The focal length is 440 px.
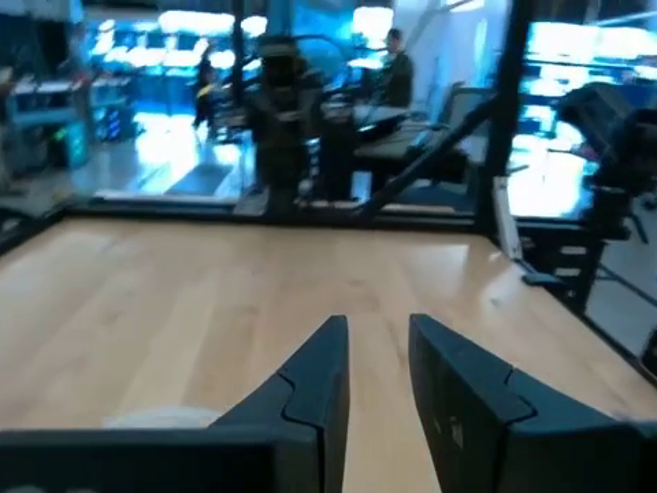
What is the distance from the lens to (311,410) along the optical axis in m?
0.062

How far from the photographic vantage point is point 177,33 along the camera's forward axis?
4.728 m

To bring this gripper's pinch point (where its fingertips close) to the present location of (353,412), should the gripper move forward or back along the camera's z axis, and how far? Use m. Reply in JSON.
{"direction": "forward", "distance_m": 0.237}

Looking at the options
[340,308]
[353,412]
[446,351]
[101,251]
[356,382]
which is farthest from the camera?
[101,251]

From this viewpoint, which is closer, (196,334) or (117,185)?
(196,334)

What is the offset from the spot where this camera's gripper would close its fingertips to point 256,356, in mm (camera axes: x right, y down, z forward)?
(-78, 82, 303)

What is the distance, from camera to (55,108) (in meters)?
4.519

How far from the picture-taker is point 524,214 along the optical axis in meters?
0.834

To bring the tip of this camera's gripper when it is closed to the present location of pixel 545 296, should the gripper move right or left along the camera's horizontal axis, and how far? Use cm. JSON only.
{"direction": "right", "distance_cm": 27.0}

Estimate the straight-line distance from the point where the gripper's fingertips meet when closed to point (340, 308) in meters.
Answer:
0.400

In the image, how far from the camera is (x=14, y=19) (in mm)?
4148

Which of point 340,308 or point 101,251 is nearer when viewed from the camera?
point 340,308

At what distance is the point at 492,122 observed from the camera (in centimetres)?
73.4

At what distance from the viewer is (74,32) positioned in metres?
4.537

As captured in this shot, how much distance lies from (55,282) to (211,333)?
22.7cm

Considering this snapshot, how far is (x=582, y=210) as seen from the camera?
841 millimetres

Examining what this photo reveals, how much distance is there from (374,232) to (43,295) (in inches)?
19.23

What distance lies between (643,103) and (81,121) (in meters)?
5.201

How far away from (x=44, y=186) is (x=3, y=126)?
0.754m

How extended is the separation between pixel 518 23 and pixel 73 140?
16.687 ft

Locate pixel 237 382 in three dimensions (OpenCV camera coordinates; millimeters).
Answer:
(-77, 115, 374)

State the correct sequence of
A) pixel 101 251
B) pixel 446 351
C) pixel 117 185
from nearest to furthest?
1. pixel 446 351
2. pixel 101 251
3. pixel 117 185

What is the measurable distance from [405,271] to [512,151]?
31.5 centimetres

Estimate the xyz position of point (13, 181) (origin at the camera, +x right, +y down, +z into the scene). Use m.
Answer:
(-2.973, -0.612, 4.185)

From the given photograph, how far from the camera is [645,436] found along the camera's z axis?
0.035 m

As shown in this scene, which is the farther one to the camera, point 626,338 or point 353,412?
point 626,338

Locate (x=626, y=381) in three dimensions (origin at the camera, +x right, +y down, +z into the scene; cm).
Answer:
(27.7, 12.6, 40.3)
